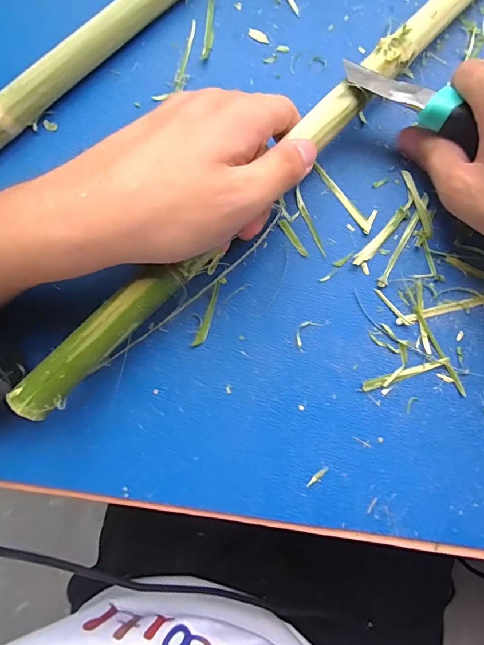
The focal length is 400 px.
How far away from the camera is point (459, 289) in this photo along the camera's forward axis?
227 millimetres

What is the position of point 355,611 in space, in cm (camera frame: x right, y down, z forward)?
(12.1, 29.6, 44.5)

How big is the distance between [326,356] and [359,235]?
7.7 cm

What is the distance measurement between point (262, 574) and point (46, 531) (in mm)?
808

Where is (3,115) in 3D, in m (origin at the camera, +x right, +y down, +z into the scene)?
(-0.145, -0.129, 0.255)

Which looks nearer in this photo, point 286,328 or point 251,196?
point 251,196

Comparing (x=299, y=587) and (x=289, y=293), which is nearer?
(x=289, y=293)

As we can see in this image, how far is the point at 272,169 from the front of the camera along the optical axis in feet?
0.614

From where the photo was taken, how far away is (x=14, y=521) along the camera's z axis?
41.98 inches

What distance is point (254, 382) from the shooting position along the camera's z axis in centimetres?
24.0

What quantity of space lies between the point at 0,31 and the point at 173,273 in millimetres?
244

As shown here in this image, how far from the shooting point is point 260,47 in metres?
0.257

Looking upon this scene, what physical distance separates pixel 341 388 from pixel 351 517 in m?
0.067

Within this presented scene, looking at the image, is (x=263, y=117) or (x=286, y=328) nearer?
(x=263, y=117)

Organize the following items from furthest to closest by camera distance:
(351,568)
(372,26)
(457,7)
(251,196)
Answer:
(351,568)
(372,26)
(457,7)
(251,196)

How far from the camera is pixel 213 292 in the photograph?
0.803 ft

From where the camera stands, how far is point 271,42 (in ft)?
0.842

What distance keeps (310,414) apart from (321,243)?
0.333ft

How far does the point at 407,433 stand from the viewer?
227 millimetres

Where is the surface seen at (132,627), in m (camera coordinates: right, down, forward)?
(-0.072, 0.209, 0.321)

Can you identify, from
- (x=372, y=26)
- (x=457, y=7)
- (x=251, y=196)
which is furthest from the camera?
(x=372, y=26)

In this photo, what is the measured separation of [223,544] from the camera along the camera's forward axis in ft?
1.609

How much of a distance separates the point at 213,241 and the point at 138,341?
0.090 meters
